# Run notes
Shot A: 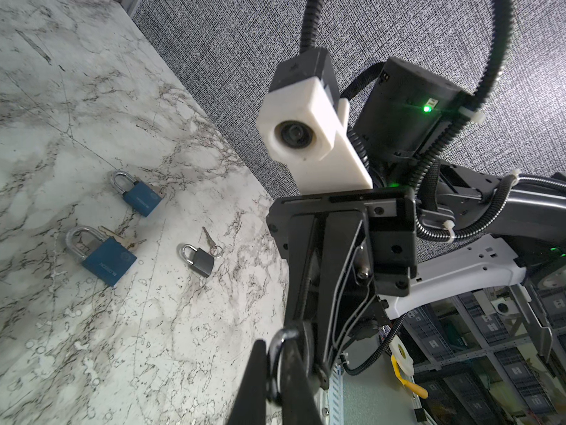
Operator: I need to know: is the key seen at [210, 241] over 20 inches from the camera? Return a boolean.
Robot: false
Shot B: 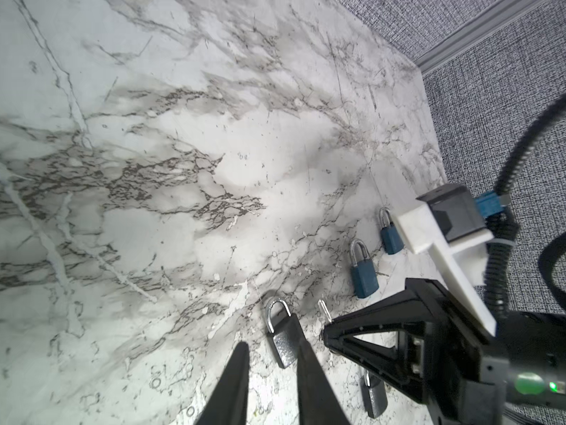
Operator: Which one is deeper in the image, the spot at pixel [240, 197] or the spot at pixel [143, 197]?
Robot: the spot at pixel [240, 197]
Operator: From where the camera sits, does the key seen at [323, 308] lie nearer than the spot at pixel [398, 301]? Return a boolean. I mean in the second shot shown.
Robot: false
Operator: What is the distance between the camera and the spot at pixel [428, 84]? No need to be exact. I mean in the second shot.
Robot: 27 inches
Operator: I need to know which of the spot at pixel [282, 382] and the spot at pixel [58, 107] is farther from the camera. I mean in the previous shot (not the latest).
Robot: the spot at pixel [58, 107]
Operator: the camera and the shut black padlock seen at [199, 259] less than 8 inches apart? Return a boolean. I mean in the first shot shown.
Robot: false
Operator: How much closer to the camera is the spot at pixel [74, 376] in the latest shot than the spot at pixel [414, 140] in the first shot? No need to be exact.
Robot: 3 inches
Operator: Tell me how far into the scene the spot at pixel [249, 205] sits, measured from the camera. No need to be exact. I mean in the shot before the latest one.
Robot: 21 inches
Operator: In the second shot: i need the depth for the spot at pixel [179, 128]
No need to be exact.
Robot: 7 inches
